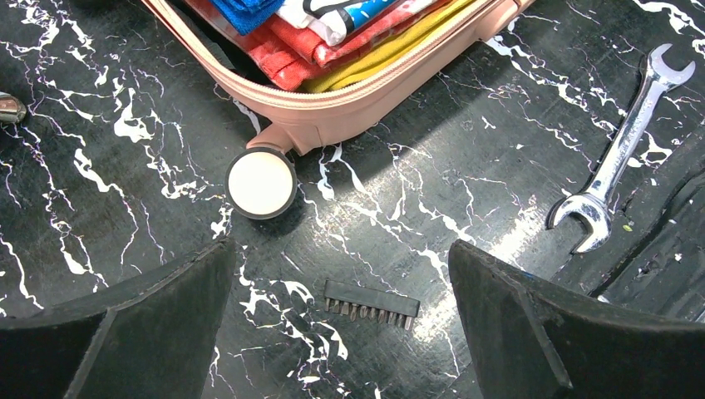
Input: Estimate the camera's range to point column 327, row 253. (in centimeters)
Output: 30.4 cm
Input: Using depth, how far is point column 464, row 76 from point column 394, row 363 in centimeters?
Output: 26.5 cm
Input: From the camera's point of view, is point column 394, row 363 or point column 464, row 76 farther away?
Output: Point column 464, row 76
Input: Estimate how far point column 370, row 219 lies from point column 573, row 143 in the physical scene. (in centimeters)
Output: 19.8 cm
